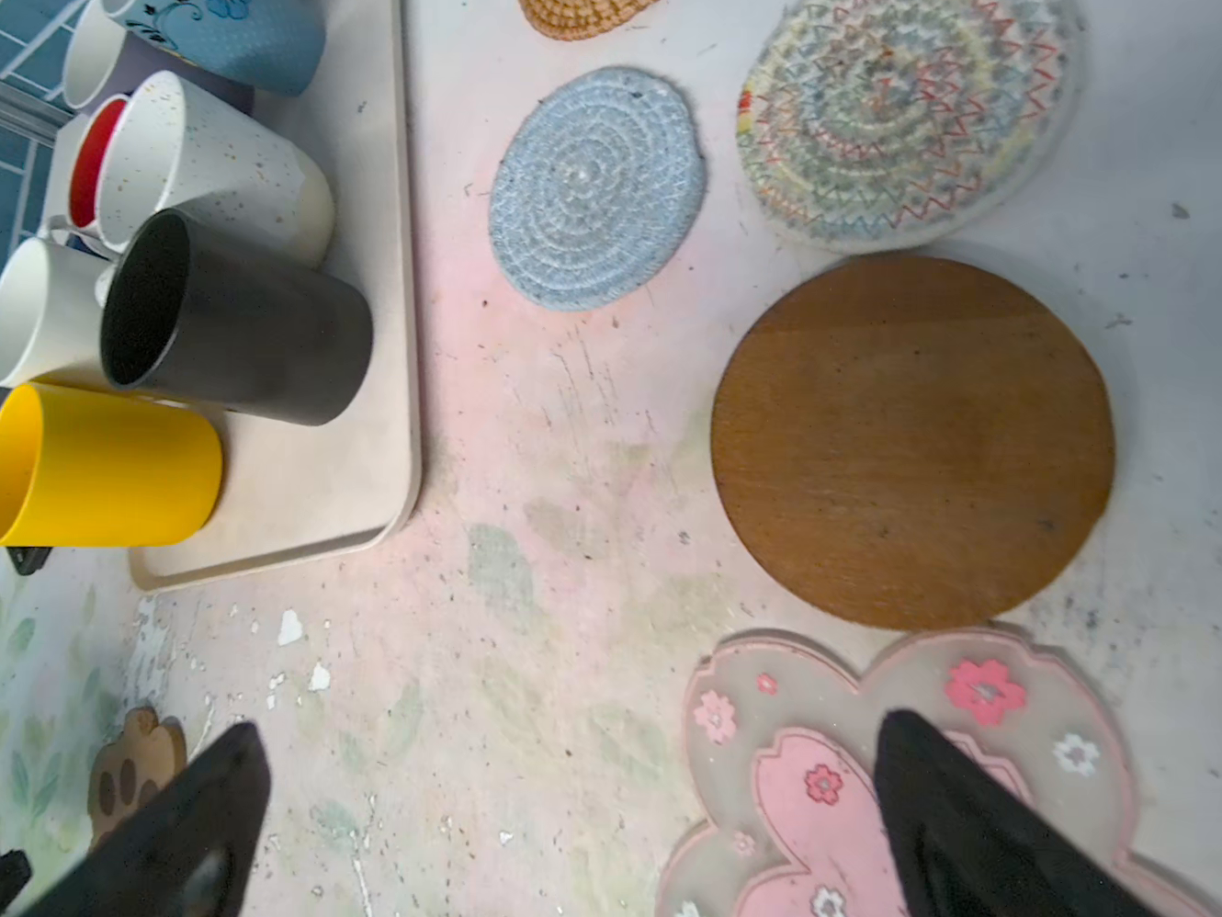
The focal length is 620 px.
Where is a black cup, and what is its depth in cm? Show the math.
Location: (233, 328)
Opposite edges: (223, 405), (254, 244)
Size in the image = sqrt((254 - 223)^2 + (405 - 244)^2) = 164 px
Real size: about 7.2 cm
Depth = focal length * real size / size in the image = 620 * 7.2 / 164 = 27.2 cm
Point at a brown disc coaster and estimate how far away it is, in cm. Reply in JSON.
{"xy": [913, 420], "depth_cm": 19.4}
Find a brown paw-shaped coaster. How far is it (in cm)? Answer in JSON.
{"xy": [141, 761], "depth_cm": 38.1}
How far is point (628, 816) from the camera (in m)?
0.227
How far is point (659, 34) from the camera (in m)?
0.279
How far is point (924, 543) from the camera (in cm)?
18.6
